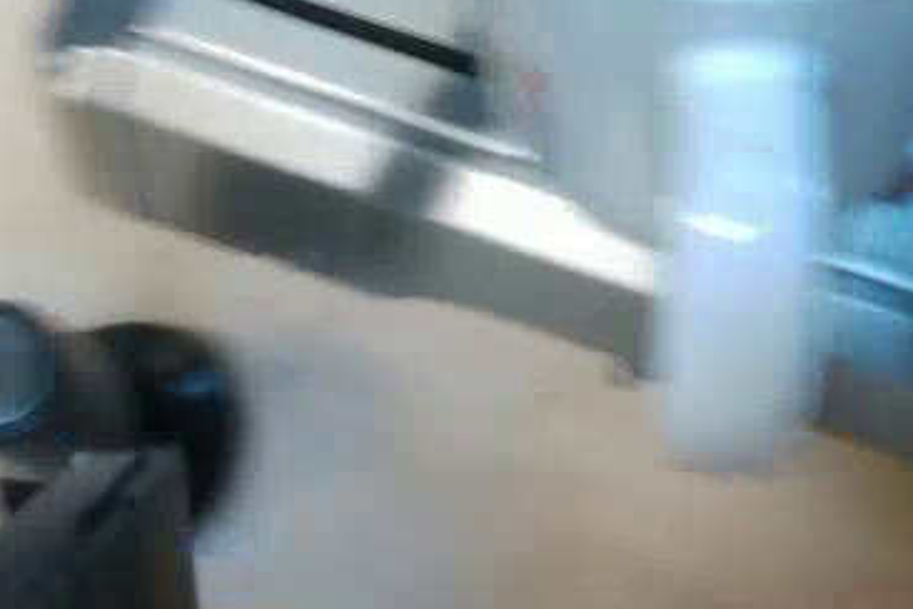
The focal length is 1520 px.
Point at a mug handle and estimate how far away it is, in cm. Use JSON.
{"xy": [737, 350], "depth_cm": 17.3}
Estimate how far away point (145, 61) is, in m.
0.278
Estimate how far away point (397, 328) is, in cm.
31.4
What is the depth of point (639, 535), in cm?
29.6
